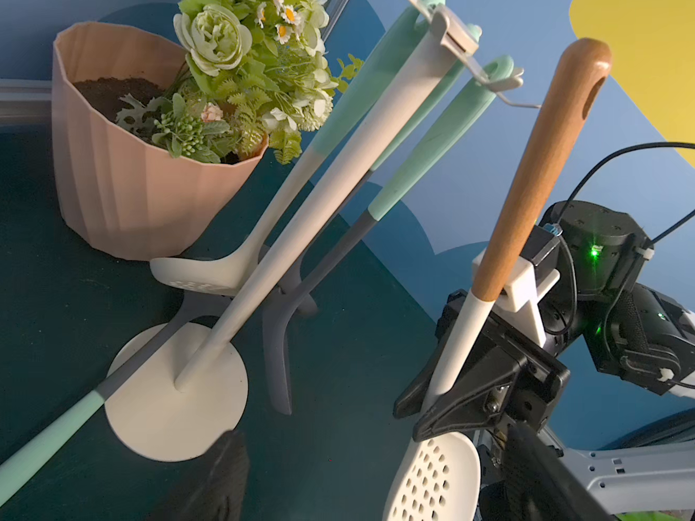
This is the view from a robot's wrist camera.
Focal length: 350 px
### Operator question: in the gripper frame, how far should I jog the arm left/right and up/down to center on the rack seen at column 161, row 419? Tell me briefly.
You'd move 208 mm to the left and 218 mm down.

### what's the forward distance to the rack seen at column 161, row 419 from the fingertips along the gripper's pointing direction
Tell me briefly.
168 mm from the fingertips.

